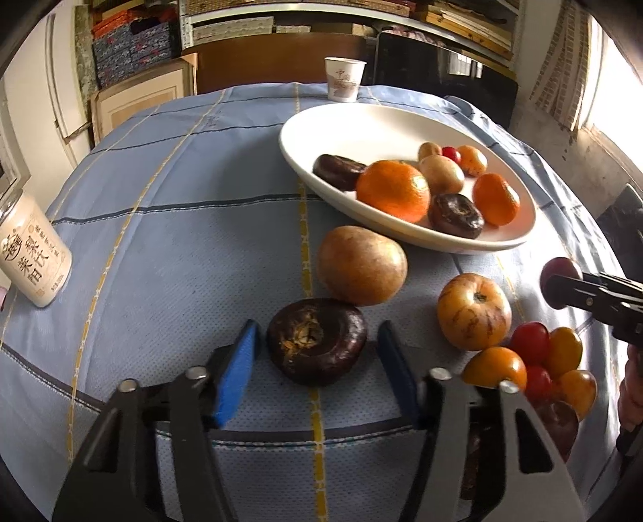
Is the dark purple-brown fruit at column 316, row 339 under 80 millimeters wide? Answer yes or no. Yes
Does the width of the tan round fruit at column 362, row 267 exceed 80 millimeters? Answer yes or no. No
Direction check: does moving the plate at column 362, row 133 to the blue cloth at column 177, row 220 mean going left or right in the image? left
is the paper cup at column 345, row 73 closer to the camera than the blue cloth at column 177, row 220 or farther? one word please farther
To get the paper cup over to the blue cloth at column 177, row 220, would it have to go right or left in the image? left
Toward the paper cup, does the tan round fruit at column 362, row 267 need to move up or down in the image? up
